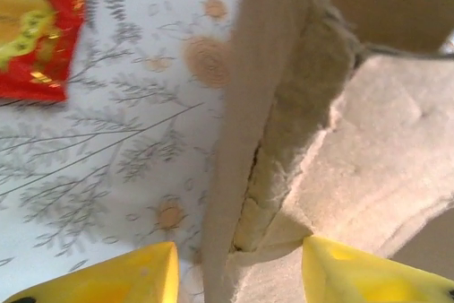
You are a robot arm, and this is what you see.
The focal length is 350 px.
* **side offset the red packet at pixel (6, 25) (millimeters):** left: 117
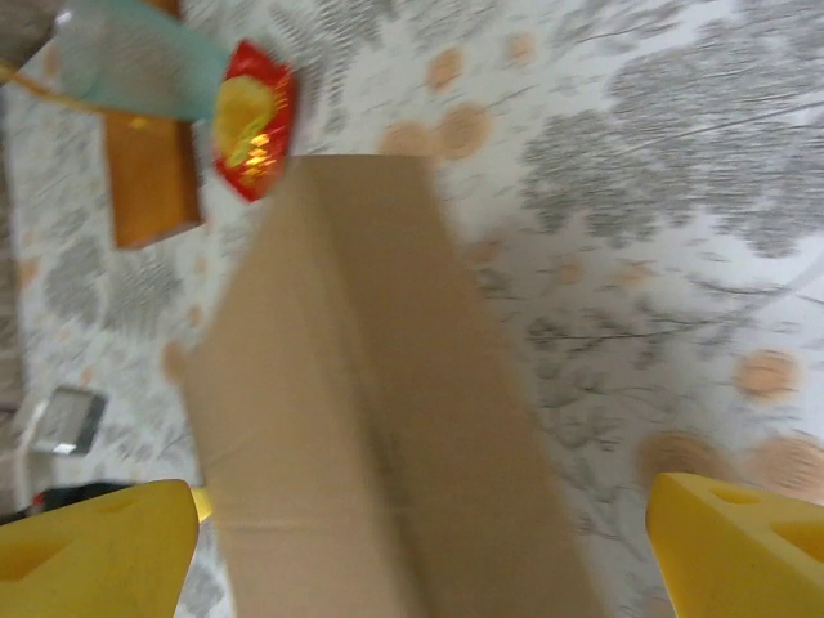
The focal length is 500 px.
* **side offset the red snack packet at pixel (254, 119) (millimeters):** left: 111
